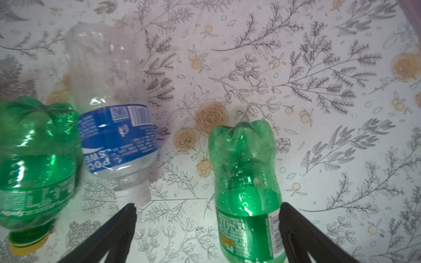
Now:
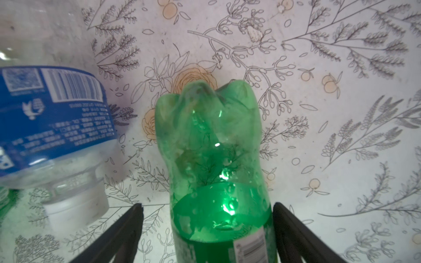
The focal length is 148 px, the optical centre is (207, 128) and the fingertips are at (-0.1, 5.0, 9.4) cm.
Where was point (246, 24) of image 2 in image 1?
[248, 75]
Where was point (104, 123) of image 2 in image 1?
[154, 139]
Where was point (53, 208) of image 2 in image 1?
[120, 193]
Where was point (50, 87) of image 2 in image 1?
[131, 117]
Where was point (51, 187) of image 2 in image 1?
[119, 180]
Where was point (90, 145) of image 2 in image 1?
[149, 153]
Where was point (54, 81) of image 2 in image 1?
[133, 113]
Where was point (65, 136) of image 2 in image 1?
[137, 147]
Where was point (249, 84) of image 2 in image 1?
[250, 114]
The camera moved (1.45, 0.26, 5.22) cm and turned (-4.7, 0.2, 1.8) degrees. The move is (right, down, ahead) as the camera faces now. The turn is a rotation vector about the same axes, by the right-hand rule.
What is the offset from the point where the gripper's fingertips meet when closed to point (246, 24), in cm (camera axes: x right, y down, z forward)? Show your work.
Match in image 1: (248, 75)
Lens distortion: small
Corrected for the turn = (248, 75) rotated by (4.7, -0.2, -1.8) degrees = (247, 60)
Shift in y = 60 - 24 = 36 px
Pixels from centre = 60 - 128 = -68 px
Depth = (focal length * move down - pixels from centre * move ahead) / shift = (148 * 0.26 - (-68) * 5.22) / 36 = (38.48 - (-354.96)) / 36 = 393.44 / 36 = 10.9 cm
Right of the camera ~ 2.9 cm
Down from the camera ~ -7.2 cm
From the fingertips = (right, down, depth) - fingertips = (2.9, -7.2, 10.9) - (-0.1, 5.0, 9.4) = (3.0, -12.2, 1.5) cm
Would closing now pinch that exact spot? no
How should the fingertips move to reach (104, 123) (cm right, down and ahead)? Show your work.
Match in image 1: (154, 139)
Lens distortion: small
Corrected for the turn = (154, 139) rotated by (4.7, -0.2, -1.8) degrees = (154, 129)
Shift in x = 154 - 104 = 50 px
Pixels from centre = 154 - 207 = -53 px
Depth = (focal length * move right - pixels from centre * move ahead) / shift = (148 * 1.45 - (-53) * 5.22) / 50 = (214.6 - (-276.66)) / 50 = 491.26 / 50 = 9.8 cm
Right of the camera = (x - centre x) * depth / focal length = (104 - 207) * 9.8 / 148 = -6.8 cm
Down from the camera = (y - centre y) * depth / focal length = (123 - 128) * 9.8 / 148 = -0.3 cm
From the fingertips = (right, down, depth) - fingertips = (-6.8, -0.3, 9.8) - (-0.1, 5.0, 9.4) = (-6.7, -5.3, 0.4) cm
Would closing now pinch that exact spot? no
